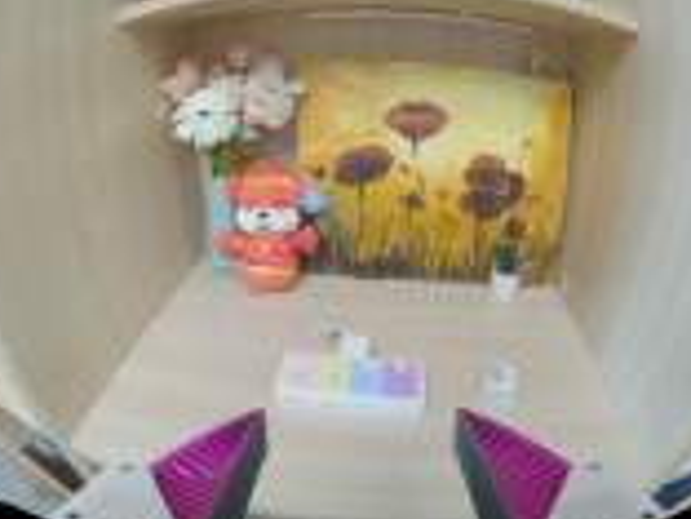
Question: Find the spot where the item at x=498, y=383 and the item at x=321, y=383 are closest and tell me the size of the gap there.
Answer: 80 millimetres

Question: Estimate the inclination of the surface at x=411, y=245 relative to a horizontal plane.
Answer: 80 deg

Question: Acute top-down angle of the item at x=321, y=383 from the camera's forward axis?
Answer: 85 deg

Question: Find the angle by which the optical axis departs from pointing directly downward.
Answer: 61 deg

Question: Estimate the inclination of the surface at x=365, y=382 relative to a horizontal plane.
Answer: 3 deg

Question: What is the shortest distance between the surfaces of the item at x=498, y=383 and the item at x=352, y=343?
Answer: 157 millimetres

